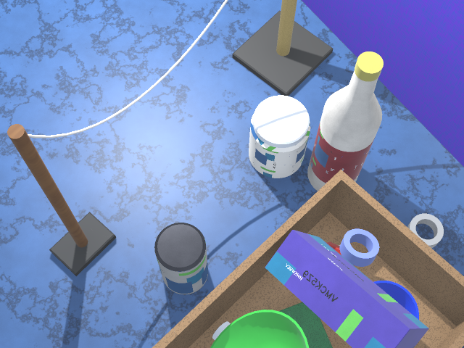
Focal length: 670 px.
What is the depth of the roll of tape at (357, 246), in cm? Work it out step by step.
Physical span ≈ 4.7 cm
Endpoints: (343, 239), (375, 255)
Span in the image = √((375 - 343)² + (255 - 239)²) = 36 px
Depth = focal length · physical span / span in the image = 670 · 4.7 / 36 = 87.5 cm
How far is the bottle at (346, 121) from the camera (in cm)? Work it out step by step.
Physical span ≈ 7.2 cm
Endpoints: (322, 115), (377, 130)
Span in the image = √((377 - 322)² + (130 - 115)²) = 57 px
Depth = focal length · physical span / span in the image = 670 · 7.2 / 57 = 84.6 cm
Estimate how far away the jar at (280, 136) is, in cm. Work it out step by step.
Physical span ≈ 8.2 cm
Endpoints: (249, 134), (307, 138)
Span in the image = √((307 - 249)² + (138 - 134)²) = 58 px
Depth = focal length · physical span / span in the image = 670 · 8.2 / 58 = 94.7 cm
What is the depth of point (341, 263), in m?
0.826
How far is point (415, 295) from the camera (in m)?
0.949
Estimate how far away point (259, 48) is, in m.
1.111
